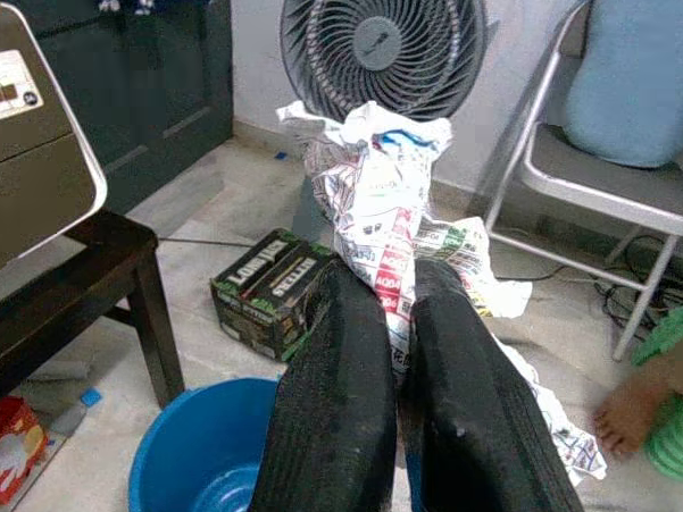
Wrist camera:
lens-to-point (67, 9) distance (metres) = 0.925
lens-to-point (81, 412) distance (metres) = 0.853
lens-to-point (427, 256) distance (metres) = 0.106
